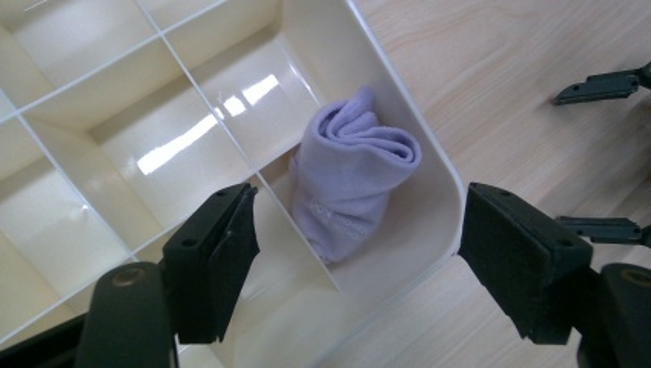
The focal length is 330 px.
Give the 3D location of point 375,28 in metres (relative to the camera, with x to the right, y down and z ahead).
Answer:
(0.029, -0.092, 0.196)

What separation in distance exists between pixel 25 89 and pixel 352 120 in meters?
0.132

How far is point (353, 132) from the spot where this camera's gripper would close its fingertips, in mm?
34

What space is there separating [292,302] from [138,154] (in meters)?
0.108

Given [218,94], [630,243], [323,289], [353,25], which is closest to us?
[353,25]

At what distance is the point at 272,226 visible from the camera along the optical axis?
185 millimetres

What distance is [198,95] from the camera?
175mm

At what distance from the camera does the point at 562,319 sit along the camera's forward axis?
7.0 cm

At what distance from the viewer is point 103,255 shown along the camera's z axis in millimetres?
166

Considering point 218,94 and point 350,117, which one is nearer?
point 350,117

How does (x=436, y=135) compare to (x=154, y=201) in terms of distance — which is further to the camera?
(x=436, y=135)

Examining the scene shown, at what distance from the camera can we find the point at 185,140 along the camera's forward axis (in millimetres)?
174

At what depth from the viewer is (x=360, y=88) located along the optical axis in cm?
13.9

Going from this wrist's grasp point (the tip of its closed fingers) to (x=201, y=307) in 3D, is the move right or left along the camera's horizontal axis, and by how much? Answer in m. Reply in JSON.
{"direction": "left", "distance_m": 0.036}

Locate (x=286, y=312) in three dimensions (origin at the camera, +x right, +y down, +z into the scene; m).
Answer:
(-0.019, 0.061, 0.158)

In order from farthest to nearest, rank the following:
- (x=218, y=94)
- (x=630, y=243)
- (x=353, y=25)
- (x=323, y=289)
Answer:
1. (x=630, y=243)
2. (x=218, y=94)
3. (x=323, y=289)
4. (x=353, y=25)

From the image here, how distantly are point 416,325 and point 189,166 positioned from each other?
166mm

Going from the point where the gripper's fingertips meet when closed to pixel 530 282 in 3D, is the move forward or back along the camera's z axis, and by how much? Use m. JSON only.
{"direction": "back", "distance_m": 0.042}

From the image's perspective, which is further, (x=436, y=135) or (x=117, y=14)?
(x=436, y=135)

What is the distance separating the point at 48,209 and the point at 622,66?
371 millimetres

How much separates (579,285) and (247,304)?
15.7 centimetres

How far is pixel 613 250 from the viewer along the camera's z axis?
243 millimetres

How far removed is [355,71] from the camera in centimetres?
13.9

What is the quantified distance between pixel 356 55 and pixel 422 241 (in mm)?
80

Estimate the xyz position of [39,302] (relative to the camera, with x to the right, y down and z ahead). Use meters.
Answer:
(-0.134, 0.056, 0.155)

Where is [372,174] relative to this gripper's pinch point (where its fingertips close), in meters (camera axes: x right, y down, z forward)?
(0.009, -0.012, 0.018)

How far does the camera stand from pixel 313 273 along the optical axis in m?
0.178
